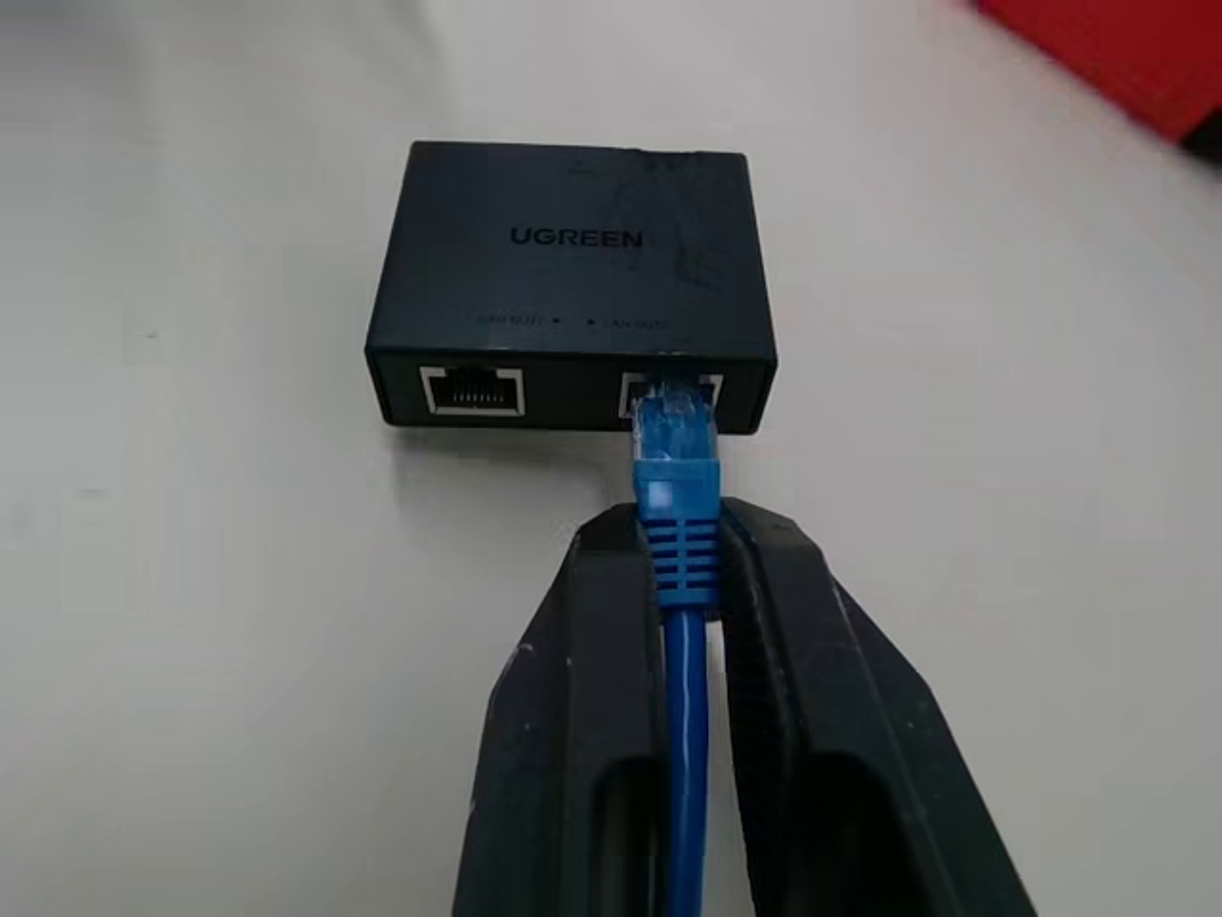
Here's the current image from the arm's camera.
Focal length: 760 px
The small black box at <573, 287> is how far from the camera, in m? 0.107
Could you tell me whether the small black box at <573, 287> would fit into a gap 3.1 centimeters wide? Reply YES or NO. NO
